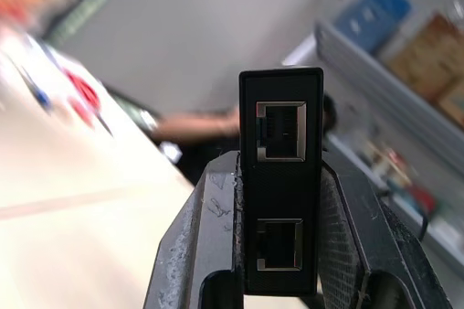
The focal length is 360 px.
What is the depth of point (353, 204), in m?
0.070
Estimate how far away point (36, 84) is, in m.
0.507
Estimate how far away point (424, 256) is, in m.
0.062
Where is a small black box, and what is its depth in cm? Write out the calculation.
Pixel: (279, 180)
Endpoints: (281, 69), (281, 295)
Apparent size = 295 - 69 = 226 px
Actual size ≈ 5.6 cm
Distance from the camera = focal length · actual size / apparent size = 360 · 5.6 / 226 = 8.9 cm
